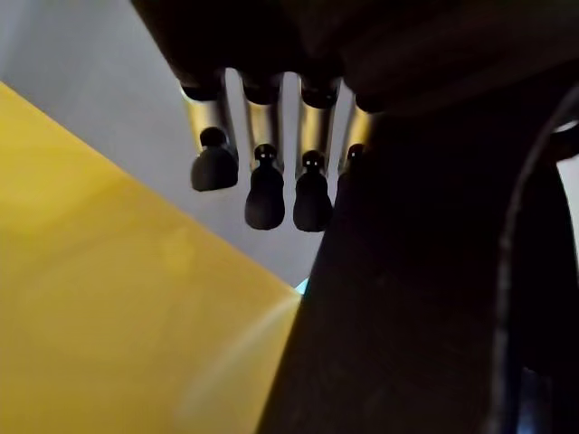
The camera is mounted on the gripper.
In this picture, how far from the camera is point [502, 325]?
69 mm
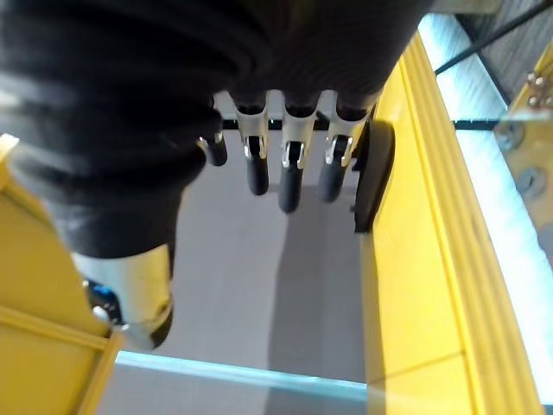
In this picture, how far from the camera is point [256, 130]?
163 mm
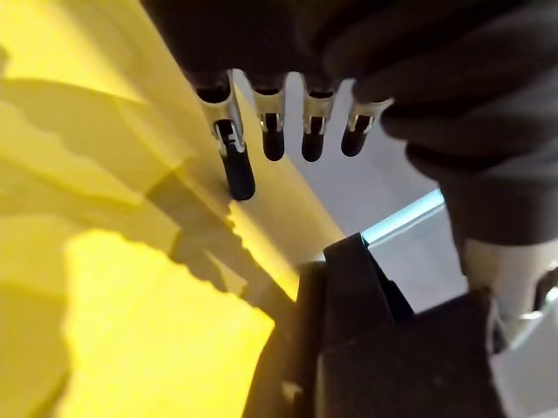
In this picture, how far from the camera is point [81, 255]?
66 mm
